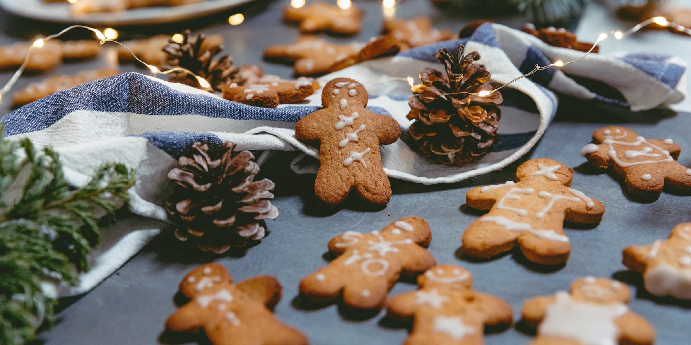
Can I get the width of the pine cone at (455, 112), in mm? 55
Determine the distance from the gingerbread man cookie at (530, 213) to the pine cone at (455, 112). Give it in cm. 7.9
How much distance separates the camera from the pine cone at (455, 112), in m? 0.421
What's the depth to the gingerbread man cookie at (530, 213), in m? 0.380
